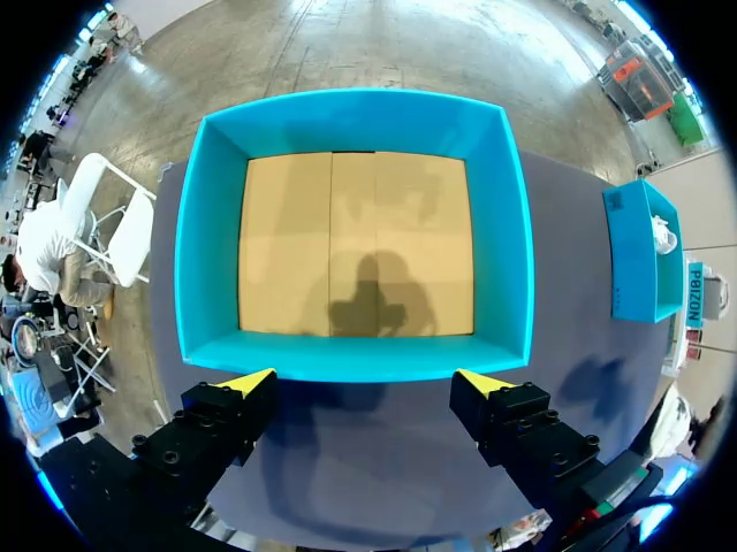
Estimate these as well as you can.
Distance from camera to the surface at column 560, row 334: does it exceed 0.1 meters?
Yes.

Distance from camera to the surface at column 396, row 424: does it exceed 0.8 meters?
No.

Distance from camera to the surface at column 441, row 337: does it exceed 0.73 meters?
No.

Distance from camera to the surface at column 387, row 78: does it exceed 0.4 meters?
Yes.

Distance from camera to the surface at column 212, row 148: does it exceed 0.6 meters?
No.

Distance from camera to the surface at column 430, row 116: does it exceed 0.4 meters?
No.

